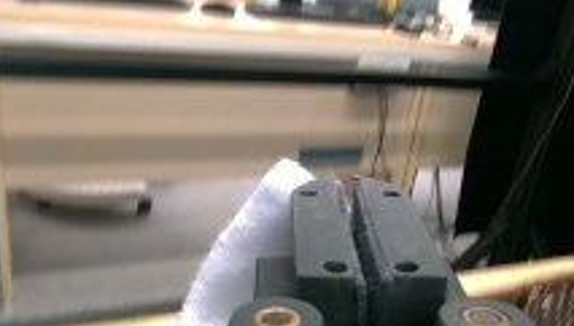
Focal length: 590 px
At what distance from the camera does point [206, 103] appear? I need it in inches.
It's 60.8 in away.
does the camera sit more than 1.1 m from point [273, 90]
yep
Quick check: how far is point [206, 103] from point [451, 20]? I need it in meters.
I'd say 1.060 m.
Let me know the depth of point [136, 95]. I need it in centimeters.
It's 146.2 cm away.
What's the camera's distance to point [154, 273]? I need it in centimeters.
174.1 cm.
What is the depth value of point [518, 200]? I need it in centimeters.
Looks like 167.7 cm.
